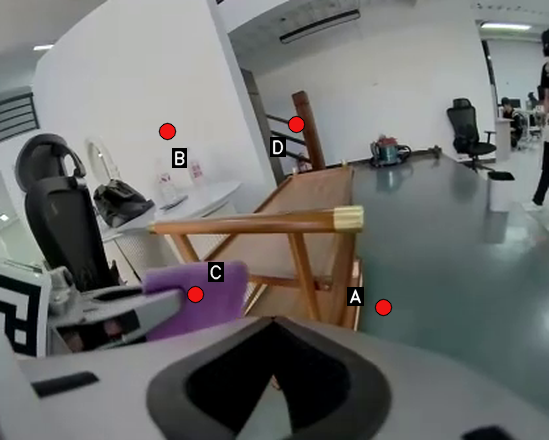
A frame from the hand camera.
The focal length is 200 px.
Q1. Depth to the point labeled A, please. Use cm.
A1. 84.5

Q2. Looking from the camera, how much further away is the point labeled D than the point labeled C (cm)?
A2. 199.2

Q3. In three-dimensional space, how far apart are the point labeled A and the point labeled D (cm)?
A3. 206.4

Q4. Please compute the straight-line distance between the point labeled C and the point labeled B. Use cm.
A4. 120.6

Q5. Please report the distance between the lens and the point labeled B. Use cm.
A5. 106.7

